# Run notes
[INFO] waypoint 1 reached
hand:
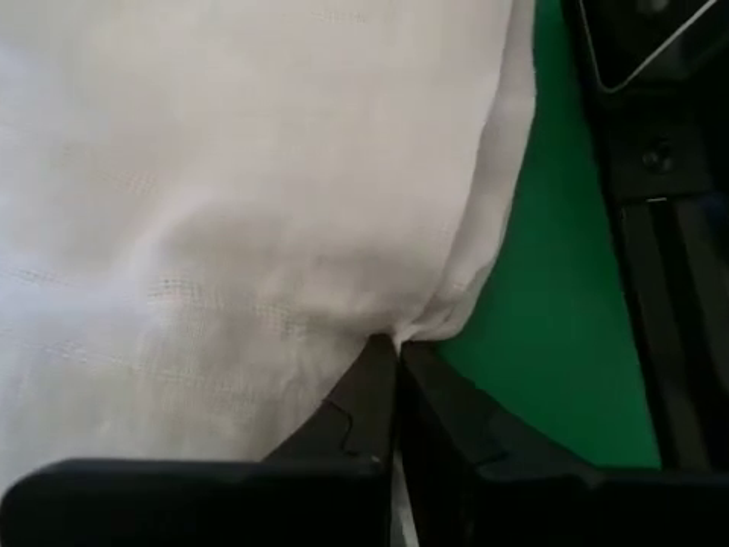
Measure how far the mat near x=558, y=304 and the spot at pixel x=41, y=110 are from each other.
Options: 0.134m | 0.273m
0.134m
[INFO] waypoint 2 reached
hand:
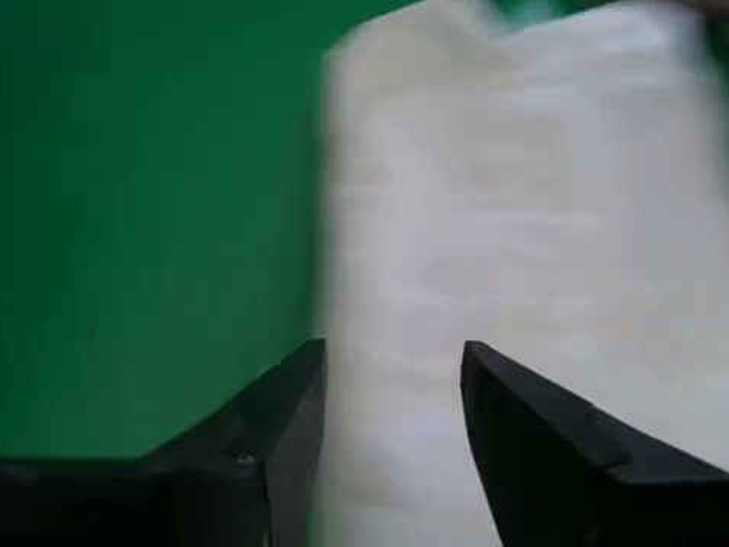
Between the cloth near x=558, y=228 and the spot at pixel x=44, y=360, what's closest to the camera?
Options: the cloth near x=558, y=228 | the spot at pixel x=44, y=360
the spot at pixel x=44, y=360
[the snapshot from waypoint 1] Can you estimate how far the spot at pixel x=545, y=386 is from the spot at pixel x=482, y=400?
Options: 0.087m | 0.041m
0.041m
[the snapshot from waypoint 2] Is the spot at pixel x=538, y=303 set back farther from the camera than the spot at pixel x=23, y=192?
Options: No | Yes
Yes
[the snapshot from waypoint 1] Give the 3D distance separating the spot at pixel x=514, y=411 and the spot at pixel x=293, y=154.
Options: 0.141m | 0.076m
0.076m
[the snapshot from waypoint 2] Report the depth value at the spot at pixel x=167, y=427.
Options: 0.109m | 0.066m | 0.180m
0.180m
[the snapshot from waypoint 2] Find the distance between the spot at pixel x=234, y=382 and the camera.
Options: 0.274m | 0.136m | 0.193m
0.193m
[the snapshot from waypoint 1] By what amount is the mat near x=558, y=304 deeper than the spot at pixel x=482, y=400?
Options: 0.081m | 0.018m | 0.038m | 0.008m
0.038m
